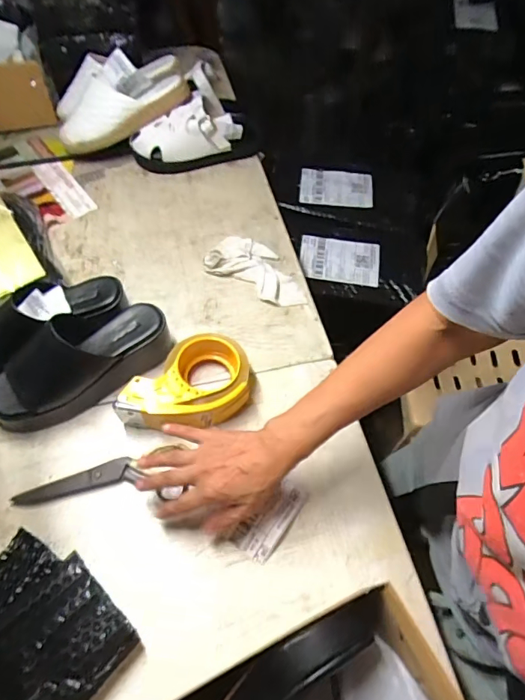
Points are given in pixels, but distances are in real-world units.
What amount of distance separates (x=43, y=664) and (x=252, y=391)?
357mm

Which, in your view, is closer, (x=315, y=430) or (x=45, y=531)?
(x=315, y=430)

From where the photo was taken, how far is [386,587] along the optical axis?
0.380 metres

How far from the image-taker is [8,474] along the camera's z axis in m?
0.529

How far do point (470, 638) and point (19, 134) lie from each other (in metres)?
1.071

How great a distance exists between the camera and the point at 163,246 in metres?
0.720

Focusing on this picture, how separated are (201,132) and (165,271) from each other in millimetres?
261

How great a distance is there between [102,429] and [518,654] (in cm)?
46.9

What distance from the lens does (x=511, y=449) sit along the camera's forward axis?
10.33 inches

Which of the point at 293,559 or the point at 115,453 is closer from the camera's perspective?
the point at 293,559

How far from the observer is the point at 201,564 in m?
0.490

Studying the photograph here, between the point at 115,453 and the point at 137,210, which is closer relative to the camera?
the point at 115,453

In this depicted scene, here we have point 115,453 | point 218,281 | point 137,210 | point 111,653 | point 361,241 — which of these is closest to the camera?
point 111,653

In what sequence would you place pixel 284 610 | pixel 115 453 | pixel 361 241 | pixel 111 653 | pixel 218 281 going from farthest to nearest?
pixel 361 241 → pixel 218 281 → pixel 115 453 → pixel 284 610 → pixel 111 653

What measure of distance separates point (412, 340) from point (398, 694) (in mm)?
306

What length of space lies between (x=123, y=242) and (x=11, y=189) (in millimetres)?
243

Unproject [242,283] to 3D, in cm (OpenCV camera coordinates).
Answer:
(-3.1, -10.3, 68.7)

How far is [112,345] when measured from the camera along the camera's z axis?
546 millimetres

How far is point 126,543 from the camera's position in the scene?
497 mm

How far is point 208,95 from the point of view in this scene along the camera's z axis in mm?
784

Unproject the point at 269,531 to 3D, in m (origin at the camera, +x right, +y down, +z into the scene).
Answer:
(0.008, 0.204, 0.498)

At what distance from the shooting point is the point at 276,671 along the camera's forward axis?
13.98 inches

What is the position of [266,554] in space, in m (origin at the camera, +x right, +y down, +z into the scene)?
(0.005, 0.227, 0.491)
